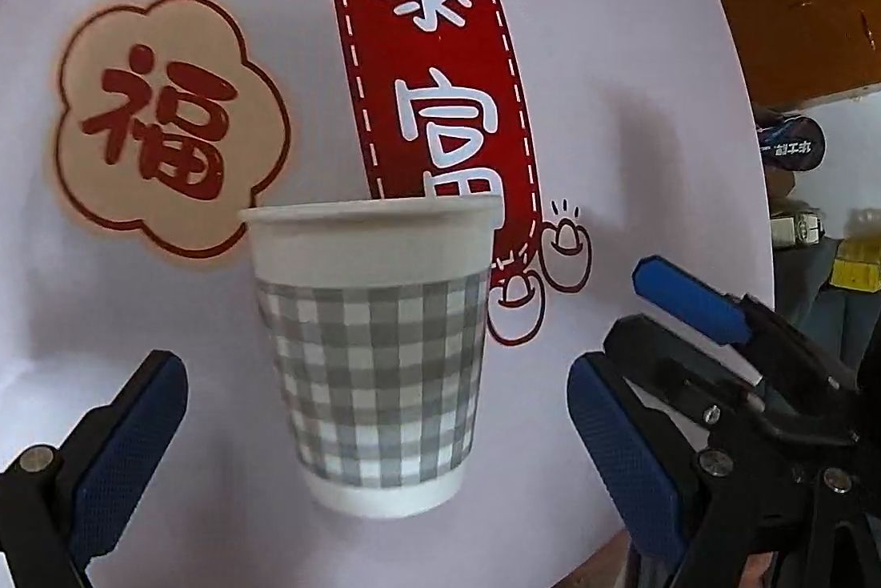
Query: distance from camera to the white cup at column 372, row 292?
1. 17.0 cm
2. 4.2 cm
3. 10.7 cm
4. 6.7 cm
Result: 3. 10.7 cm
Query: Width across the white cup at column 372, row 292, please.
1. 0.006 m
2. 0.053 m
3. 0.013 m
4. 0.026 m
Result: 2. 0.053 m
